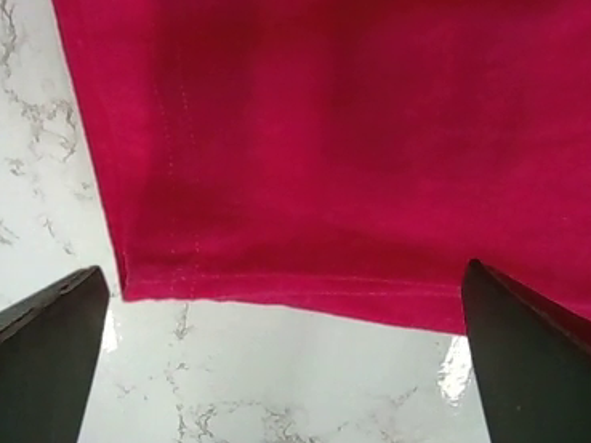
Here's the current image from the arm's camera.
camera-nearest of the spot at 13,170 and the spot at 271,125 - The spot at 271,125
camera-nearest of the spot at 425,264 and the spot at 88,347 - The spot at 88,347
Distance (the spot at 271,125, the spot at 88,347) - 7.0 centimetres
lens-to-spot at 414,251 distance - 18.2 centimetres
the spot at 567,264 camera distance - 17.6 centimetres
